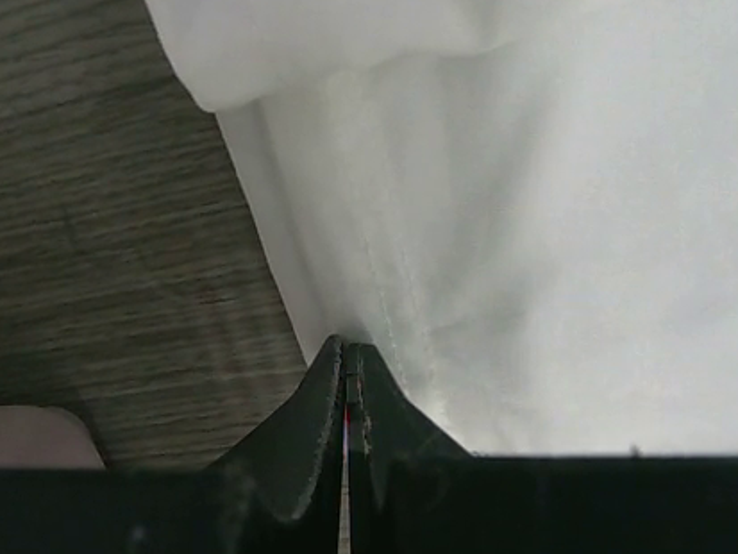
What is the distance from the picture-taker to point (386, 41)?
0.10 m

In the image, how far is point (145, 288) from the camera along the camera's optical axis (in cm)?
15.1

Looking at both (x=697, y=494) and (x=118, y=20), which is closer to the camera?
(x=697, y=494)

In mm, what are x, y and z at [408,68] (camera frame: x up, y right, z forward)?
(36, 7, 120)

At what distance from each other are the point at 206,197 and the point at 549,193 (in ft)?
0.22

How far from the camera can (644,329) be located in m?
0.14

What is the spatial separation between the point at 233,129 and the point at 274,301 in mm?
38

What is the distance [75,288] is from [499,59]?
0.10 metres

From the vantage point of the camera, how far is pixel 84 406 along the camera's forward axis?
0.17m

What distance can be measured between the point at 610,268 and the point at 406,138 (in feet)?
0.15

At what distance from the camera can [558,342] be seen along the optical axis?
0.14 m

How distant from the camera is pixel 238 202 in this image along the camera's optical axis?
0.14m

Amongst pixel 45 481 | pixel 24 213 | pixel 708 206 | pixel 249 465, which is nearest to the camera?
pixel 45 481

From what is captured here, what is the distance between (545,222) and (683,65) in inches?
1.35

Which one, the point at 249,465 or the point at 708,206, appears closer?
the point at 249,465

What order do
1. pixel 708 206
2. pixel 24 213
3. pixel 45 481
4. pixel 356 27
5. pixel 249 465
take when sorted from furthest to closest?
pixel 24 213
pixel 708 206
pixel 356 27
pixel 249 465
pixel 45 481

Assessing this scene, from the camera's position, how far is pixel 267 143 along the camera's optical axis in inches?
5.08

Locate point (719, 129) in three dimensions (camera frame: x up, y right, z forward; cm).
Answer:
(2.5, 5.9, 11.7)

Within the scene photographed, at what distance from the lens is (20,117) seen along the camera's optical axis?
0.14 meters

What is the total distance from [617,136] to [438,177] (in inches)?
1.24

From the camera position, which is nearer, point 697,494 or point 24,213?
point 697,494

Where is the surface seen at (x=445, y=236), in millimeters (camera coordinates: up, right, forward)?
(8, 14, 131)

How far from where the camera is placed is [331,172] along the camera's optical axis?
0.13 metres
